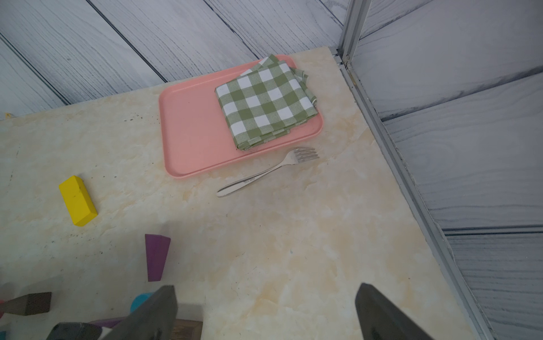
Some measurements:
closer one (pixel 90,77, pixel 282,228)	pixel 282,228
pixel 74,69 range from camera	40.2 centimetres
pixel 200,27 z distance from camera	38.9 centimetres
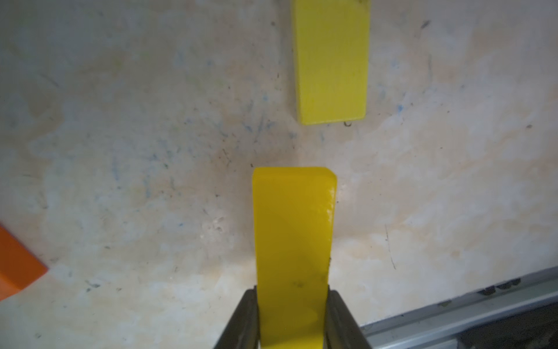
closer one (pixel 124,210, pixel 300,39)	pixel 300,39
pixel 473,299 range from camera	15.7 centimetres
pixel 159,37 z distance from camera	7.8 centimetres
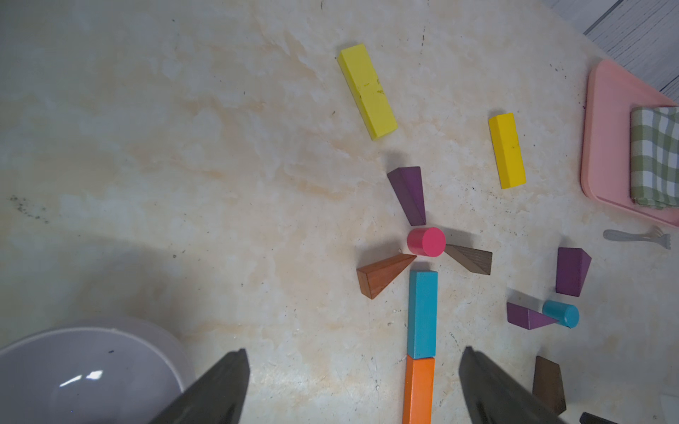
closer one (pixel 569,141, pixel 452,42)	pixel 452,42
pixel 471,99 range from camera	31.1 centimetres
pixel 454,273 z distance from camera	29.6 centimetres
